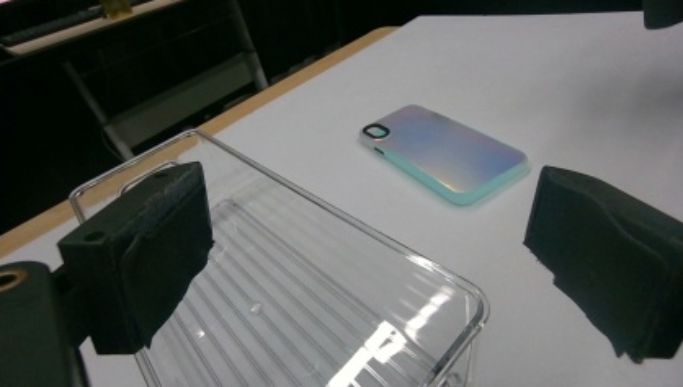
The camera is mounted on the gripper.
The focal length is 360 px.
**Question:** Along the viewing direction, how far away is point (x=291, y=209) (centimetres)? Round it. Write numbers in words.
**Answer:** Thirty centimetres.

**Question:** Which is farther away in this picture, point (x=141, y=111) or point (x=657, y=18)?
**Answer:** Point (x=141, y=111).

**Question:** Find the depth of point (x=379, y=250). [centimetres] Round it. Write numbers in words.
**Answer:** Twenty-four centimetres.

